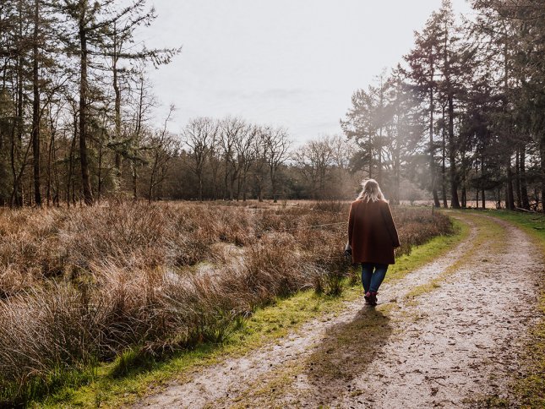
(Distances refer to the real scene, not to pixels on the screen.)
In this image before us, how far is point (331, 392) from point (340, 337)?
1.19m

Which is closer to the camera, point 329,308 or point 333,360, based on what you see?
point 333,360

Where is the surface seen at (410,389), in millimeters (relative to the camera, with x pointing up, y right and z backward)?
(-1709, 1278, -2851)

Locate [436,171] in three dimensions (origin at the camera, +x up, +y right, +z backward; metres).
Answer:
(3.30, 16.24, -30.34)

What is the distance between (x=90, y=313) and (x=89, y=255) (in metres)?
4.18

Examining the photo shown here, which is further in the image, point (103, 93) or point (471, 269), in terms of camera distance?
point (103, 93)

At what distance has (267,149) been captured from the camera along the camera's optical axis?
57.1m

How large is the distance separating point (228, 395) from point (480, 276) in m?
6.10

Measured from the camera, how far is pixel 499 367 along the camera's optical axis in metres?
3.06

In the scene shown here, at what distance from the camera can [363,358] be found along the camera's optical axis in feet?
11.3

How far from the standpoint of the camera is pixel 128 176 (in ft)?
104

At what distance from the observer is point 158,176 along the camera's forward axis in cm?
4403

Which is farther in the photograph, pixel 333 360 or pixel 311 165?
pixel 311 165

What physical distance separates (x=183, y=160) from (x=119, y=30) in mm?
39447

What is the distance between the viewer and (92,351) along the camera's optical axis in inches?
154

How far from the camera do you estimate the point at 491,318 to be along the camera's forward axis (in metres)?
4.30

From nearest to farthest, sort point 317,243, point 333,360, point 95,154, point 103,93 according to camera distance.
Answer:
point 333,360 → point 317,243 → point 103,93 → point 95,154

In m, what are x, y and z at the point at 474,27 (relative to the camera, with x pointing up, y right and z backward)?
(4.83, 5.52, -8.33)

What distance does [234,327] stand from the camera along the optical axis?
15.0ft

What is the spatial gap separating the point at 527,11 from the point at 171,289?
8.78 meters

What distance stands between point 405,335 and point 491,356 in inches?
36.6

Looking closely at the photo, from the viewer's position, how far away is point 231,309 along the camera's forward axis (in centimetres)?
508

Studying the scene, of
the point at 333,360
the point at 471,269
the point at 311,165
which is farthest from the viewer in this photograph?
the point at 311,165
